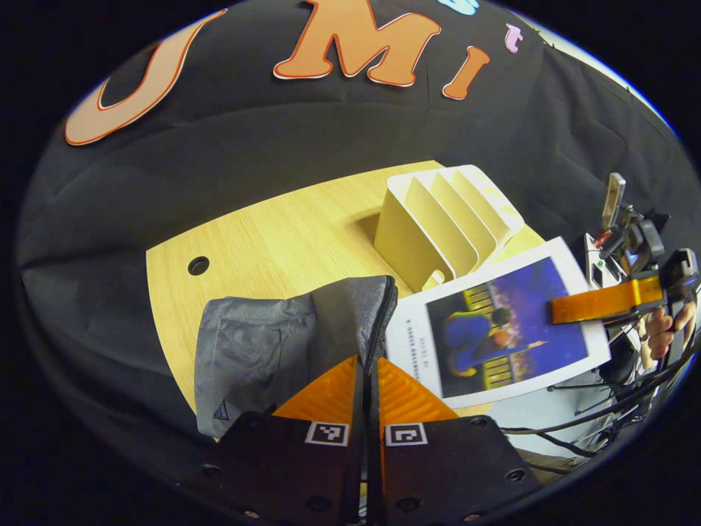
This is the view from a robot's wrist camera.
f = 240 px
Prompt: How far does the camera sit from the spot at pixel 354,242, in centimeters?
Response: 56.1 centimeters

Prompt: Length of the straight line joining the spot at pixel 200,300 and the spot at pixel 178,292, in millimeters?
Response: 70 millimeters

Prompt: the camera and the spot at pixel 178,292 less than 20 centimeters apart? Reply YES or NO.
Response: NO

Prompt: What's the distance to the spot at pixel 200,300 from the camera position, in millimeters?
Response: 411 millimeters

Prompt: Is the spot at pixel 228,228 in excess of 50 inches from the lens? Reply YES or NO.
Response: NO

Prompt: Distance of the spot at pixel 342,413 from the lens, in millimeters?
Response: 80 millimeters

